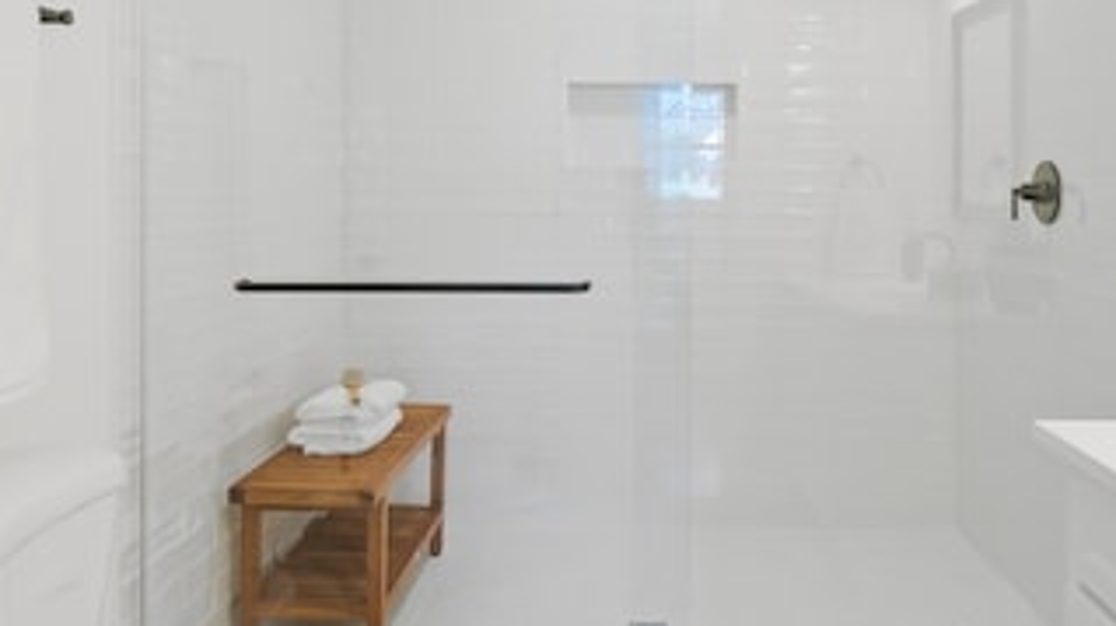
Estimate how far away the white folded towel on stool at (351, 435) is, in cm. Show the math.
Edges: (286, 439), (401, 421)
Actual size across the line of sight ≈ 24.3 cm
Apparent size = sqrt((401 - 286)^2 + (439 - 421)^2) = 116 px
Focal length ≈ 1020 px
Depth = focal length * actual size / apparent size = 1020 * 24.3 / 116 = 213.7 cm
